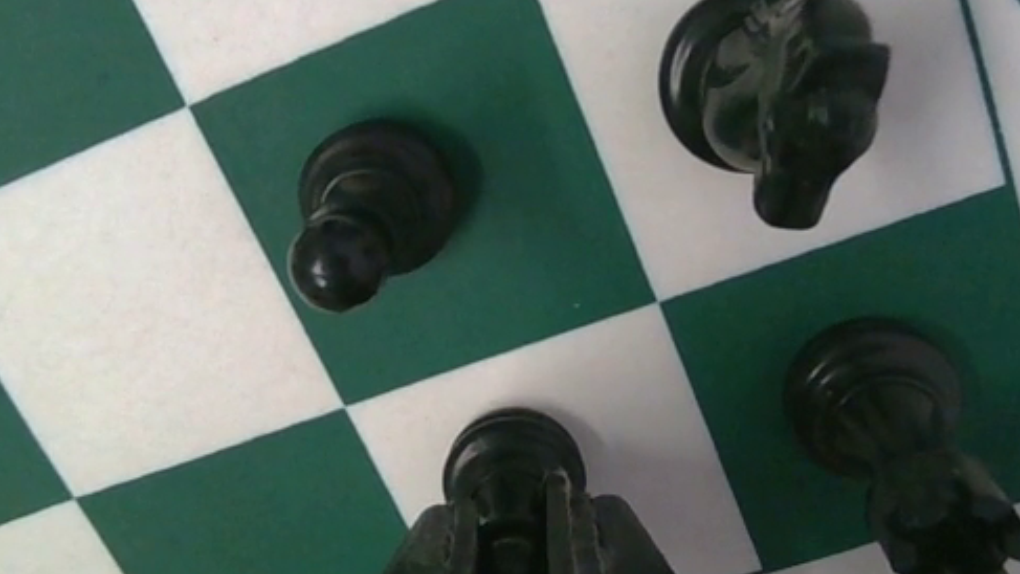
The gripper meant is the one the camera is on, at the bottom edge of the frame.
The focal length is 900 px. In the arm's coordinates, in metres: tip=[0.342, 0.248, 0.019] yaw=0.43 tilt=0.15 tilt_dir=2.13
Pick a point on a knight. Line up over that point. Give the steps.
Knight: at (775, 93)
Spot straight below the gripper: (528, 552)
Offset right in the picture ≈ 0.019 m
Offset up in the picture ≈ 0.051 m
Picture right, in the arm's axes = (cos(yaw), sin(yaw)) = (cos(0.43), sin(0.43)) = (0.909, 0.417)
Picture up, in the arm's axes = (-sin(yaw), cos(yaw)) = (-0.417, 0.909)
Move = offset right × picture right + offset up × picture up = 0.019 × (0.909, 0.417) + 0.051 × (-0.417, 0.909) = (-0.004, 0.054) m
New position = tip + move = (0.342, 0.248) + (-0.004, 0.054) = (0.338, 0.302) m
Distance to move = √((-0.004)² + 0.054²) = 0.054 m
Already lined up (within 0.02 m)? 0.054 ≥ 0.02, so no
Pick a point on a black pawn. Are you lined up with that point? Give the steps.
Black pawn: at (516, 466)
Spot straight below the gripper: (528, 552)
Offset right in the picture ≈ -0.001 m
Offset up in the picture ≈ 0.007 m
Picture right, in the arm's axes = (cos(yaw), sin(yaw)) = (cos(0.43), sin(0.43)) = (0.909, 0.417)
Picture up, in the arm's axes = (-sin(yaw), cos(yaw)) = (-0.417, 0.909)
Move = offset right × picture right + offset up × picture up = -0.001 × (0.909, 0.417) + 0.007 × (-0.417, 0.909) = (-0.004, 0.006) m
New position = tip + move = (0.342, 0.248) + (-0.004, 0.006) = (0.338, 0.254) m
Distance to move = √((-0.004)² + 0.006²) = 0.007 m
Lined up (within 0.02 m)? 0.007 < 0.02, so yes
